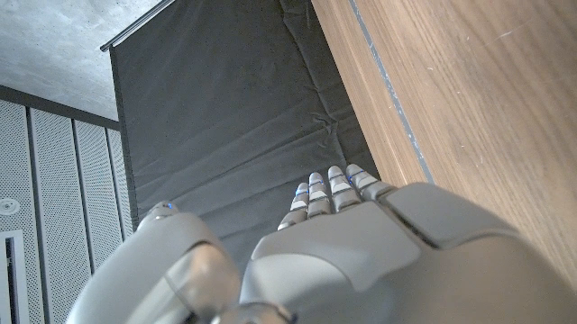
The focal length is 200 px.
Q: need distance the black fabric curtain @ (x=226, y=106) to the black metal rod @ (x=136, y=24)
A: 602 millimeters
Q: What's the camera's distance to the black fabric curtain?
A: 690 millimeters
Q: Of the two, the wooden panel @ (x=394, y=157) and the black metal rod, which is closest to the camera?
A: The wooden panel
